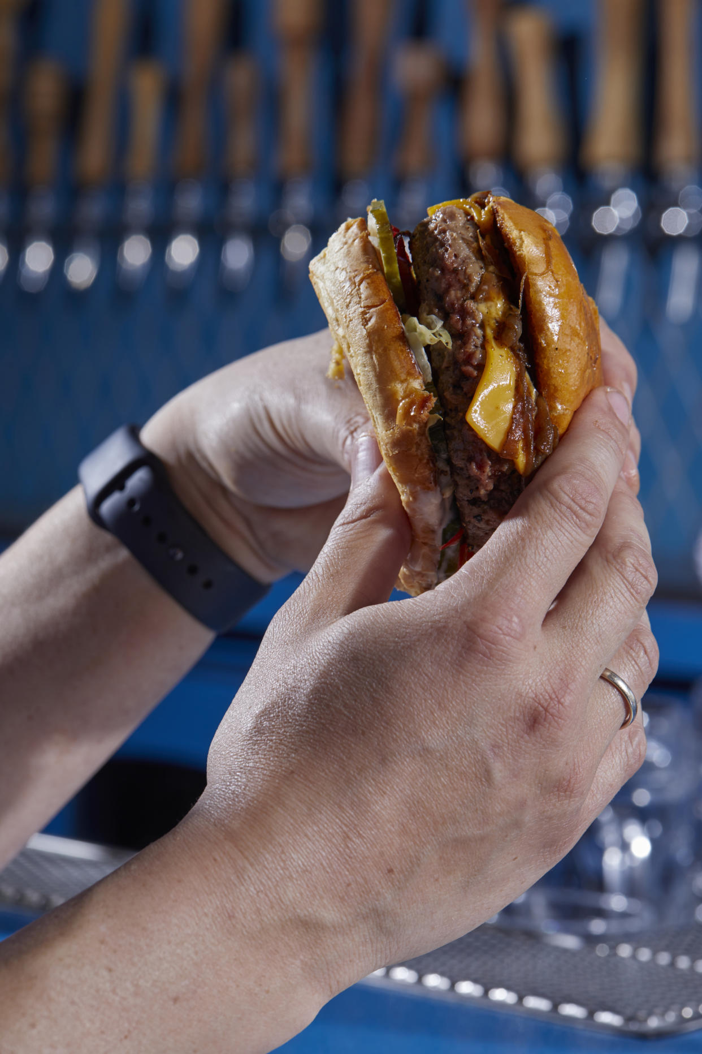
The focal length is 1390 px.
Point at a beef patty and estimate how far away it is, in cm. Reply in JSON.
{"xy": [461, 367], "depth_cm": 35.5}
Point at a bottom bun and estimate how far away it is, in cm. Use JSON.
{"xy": [385, 387], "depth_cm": 35.4}
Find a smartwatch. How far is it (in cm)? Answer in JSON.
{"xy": [164, 530], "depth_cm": 44.4}
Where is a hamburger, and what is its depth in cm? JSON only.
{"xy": [458, 360], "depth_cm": 35.6}
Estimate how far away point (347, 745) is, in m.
0.291
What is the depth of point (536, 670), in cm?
29.8
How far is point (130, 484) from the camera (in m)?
0.444
